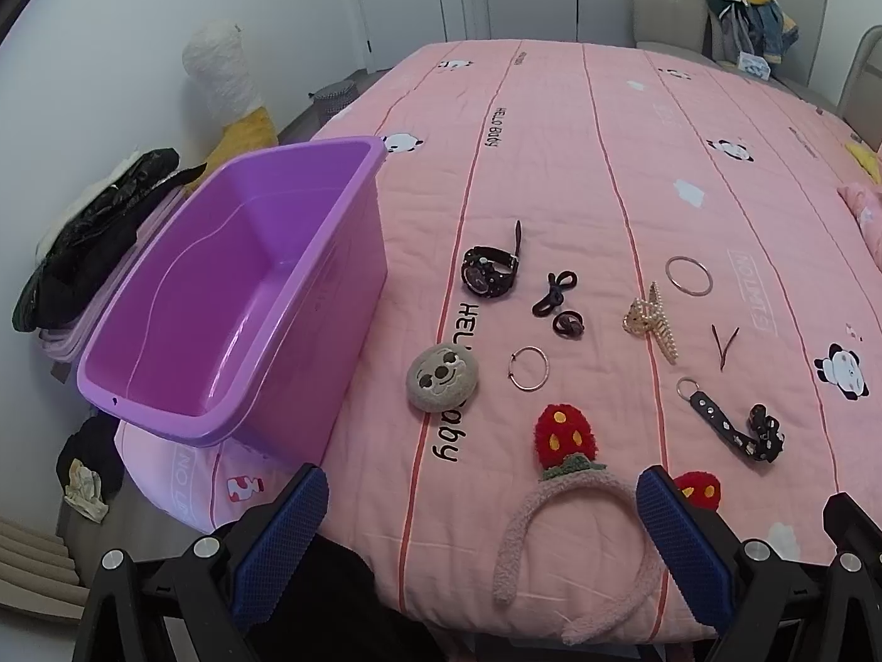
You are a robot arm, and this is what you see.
**Teleop here, how wide is the round sloth-face plush at (442, 377) so I can set the jaws (mm)? Tell me briefly.**
The round sloth-face plush at (442, 377) is roughly 72 millimeters across.

**The pink quilt at (624, 161) to the purple bin at (236, 326), how far (mm)? Use a full sentence.**
In the real scene, the pink quilt at (624, 161) and the purple bin at (236, 326) are separated by 713 millimeters, point to point.

**Distance of the purple bin at (236, 326) from the lens (mm)? Use a full sentence.**
From the lens, the purple bin at (236, 326) is about 454 millimeters away.

